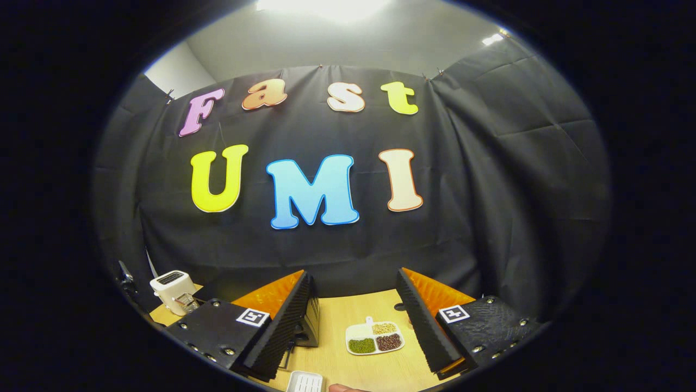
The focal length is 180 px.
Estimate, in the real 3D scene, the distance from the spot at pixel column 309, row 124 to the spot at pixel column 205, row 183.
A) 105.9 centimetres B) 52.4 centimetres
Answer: B
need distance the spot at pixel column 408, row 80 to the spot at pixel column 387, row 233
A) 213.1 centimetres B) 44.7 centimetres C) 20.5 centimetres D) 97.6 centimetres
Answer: D
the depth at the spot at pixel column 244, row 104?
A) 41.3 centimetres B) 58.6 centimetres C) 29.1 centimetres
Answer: B
